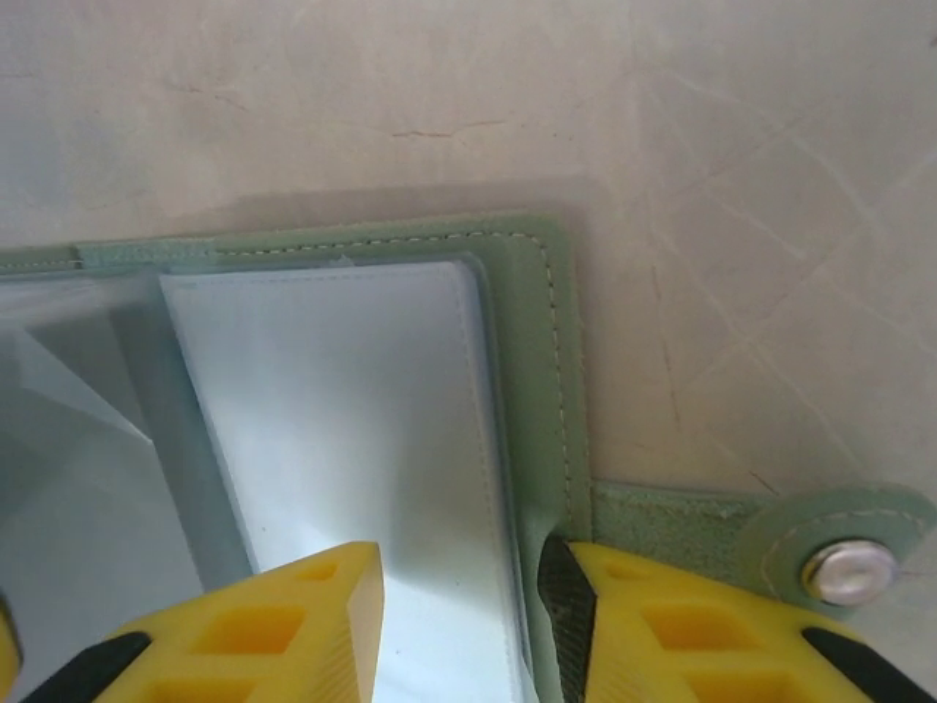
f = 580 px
Q1. Could you tell me how far to the left or right the metal stud near (842, 573) is from the fingers? I need it in inches.
A1. Best guess: 2.0 inches to the right.

